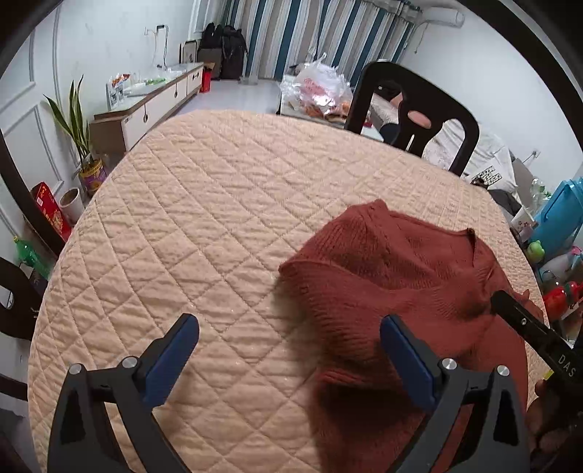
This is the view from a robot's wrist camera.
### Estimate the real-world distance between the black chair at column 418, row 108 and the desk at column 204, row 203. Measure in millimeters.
~561 mm

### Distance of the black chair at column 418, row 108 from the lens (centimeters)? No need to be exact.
Maybe 41 cm.

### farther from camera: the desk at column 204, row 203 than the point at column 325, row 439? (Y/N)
Y

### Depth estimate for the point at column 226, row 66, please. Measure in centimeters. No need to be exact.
About 240 cm from the camera.

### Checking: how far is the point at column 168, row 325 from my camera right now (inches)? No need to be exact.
5 in or so.

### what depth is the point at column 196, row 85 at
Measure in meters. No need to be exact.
About 1.85 m from the camera.

